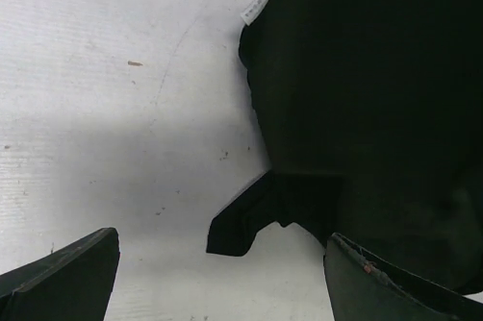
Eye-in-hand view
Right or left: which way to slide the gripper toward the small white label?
right
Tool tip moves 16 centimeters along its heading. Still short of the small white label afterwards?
yep
